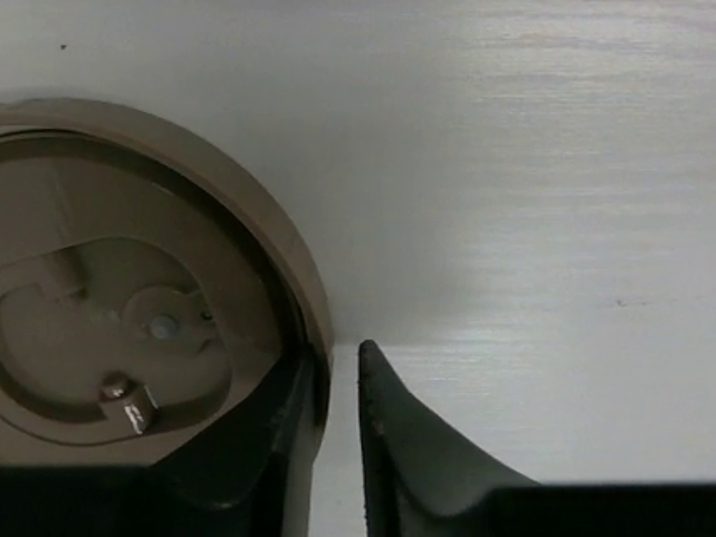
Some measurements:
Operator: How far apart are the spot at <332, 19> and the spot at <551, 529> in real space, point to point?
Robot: ~11.0 cm
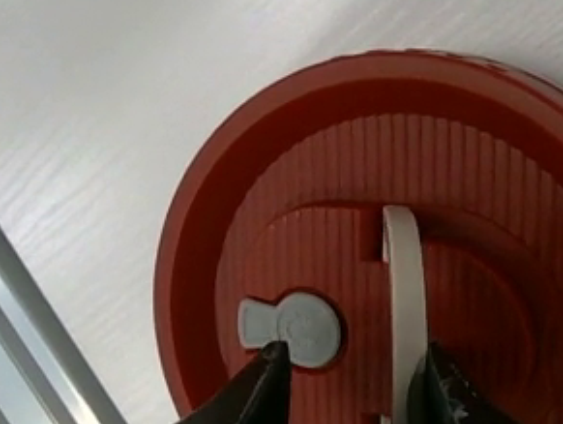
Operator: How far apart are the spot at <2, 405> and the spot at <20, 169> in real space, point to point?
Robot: ~9.3 cm
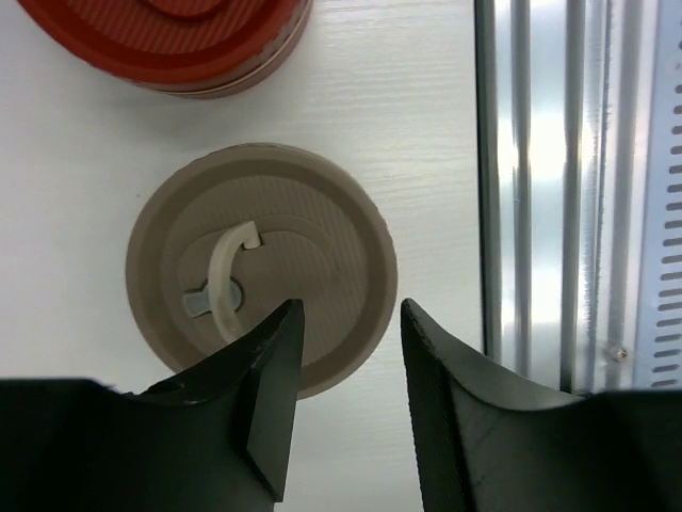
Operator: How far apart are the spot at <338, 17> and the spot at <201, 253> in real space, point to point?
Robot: ~13.7 cm
